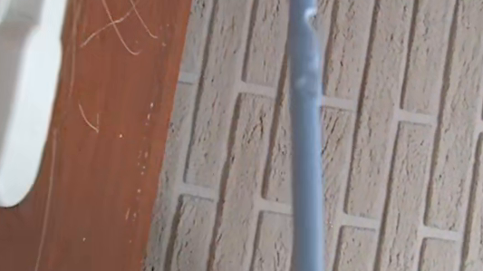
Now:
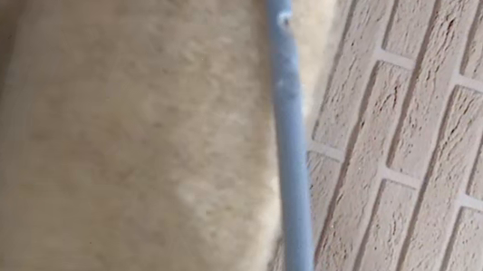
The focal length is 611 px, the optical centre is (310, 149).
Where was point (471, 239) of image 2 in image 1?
[355, 257]
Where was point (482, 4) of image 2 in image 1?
[335, 23]
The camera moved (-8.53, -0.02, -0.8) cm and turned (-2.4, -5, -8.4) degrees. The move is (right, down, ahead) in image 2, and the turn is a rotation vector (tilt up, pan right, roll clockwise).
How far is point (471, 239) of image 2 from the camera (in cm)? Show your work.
In image 1: (355, 257)
Lens distortion: small, but non-square pixels can throw off triangulation
Depth by eye ≈ 67.5 cm
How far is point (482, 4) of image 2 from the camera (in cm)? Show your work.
In image 1: (335, 23)
Lens distortion: small, but non-square pixels can throw off triangulation
Depth by eye ≈ 69.1 cm
